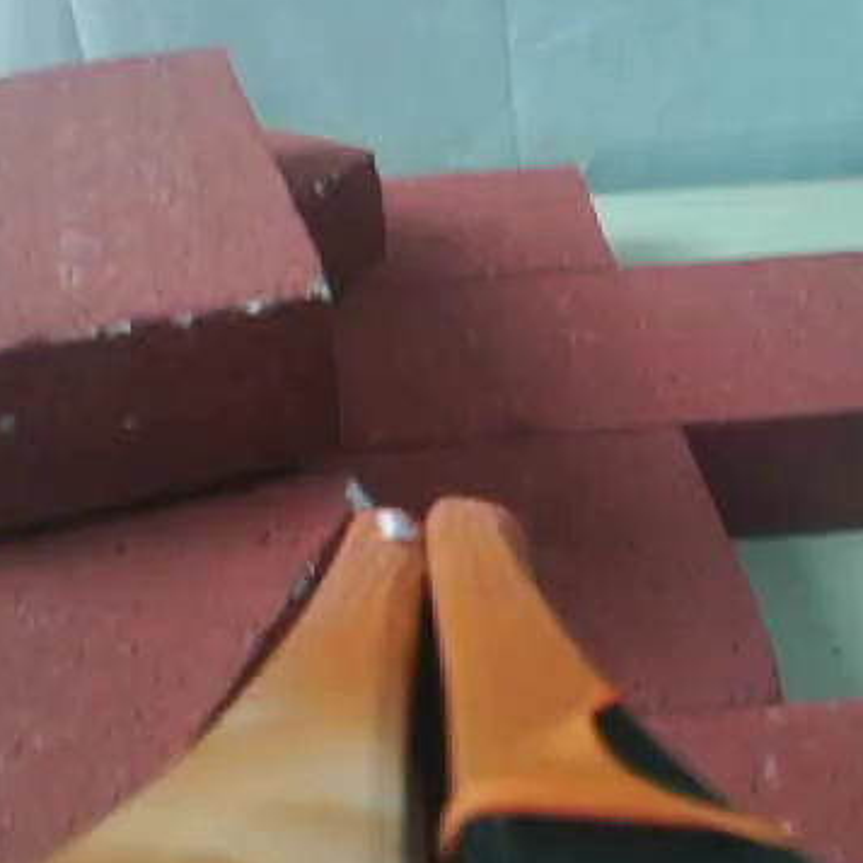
the raised tilted brick at (78, 291) lateral offset from the gripper axis:
Left 0.086 m
the raised tilted brick at (78, 291) offset from the jaw tips along pointing direction:
0.177 m
